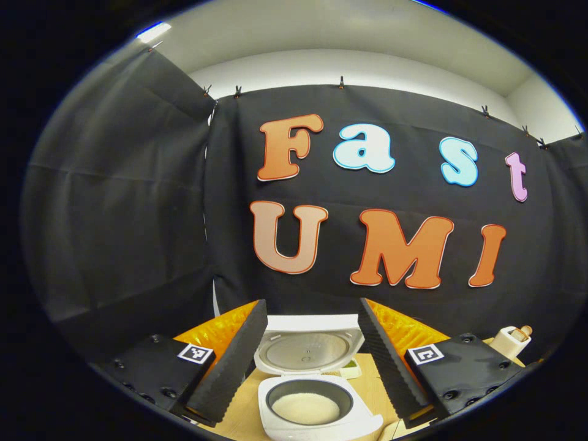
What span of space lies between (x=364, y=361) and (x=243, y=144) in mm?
1186

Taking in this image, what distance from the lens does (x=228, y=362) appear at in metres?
0.068

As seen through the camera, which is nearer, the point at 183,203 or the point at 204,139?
the point at 183,203

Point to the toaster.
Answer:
(510, 340)

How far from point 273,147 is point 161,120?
0.504 metres

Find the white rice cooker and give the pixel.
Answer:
(320, 422)

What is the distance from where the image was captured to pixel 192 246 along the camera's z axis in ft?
2.425

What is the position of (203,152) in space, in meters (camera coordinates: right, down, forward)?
(-0.450, -0.372, 0.831)

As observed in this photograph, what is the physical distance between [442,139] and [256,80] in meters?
0.977

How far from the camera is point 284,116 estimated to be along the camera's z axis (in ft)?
2.449

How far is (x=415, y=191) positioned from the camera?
0.587 m

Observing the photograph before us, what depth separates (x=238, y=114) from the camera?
83.1 centimetres

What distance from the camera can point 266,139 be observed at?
767mm

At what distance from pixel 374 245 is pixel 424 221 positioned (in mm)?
209

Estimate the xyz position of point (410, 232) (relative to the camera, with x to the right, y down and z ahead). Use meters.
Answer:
(0.400, 0.046, 0.587)

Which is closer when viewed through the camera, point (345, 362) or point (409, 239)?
point (345, 362)

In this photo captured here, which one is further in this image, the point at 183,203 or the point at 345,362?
the point at 183,203

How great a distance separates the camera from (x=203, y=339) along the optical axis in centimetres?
8.5

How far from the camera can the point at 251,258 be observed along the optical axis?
839mm
